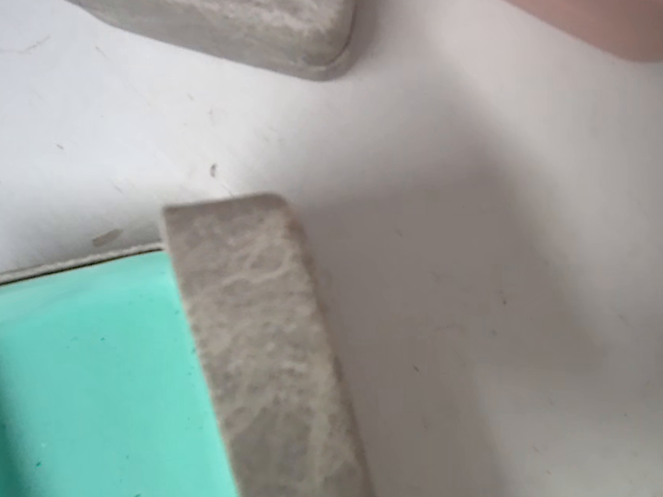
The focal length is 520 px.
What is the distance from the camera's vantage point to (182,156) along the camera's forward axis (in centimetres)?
13.8

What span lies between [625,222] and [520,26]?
55 mm

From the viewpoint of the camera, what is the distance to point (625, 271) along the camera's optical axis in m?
0.138

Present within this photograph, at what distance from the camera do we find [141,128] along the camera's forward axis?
0.138 meters

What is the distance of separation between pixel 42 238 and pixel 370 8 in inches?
3.84

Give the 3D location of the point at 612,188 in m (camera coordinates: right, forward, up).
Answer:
(0.076, 0.137, 0.015)

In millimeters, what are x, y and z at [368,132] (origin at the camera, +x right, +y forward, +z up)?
(10, 136, 27)

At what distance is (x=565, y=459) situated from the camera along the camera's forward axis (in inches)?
5.52

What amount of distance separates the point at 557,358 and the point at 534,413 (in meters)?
0.016

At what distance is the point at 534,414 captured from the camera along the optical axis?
0.139 meters

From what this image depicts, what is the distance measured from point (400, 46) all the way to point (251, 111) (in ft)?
0.132

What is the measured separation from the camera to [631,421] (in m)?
0.140

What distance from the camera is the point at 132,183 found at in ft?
0.453

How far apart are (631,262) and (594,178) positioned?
0.024 meters

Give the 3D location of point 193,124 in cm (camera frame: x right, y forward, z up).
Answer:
(-3.3, 13.7, 2.8)

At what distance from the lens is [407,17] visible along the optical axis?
5.32 inches

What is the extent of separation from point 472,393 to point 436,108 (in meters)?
0.071

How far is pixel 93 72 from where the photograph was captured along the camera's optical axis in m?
0.138
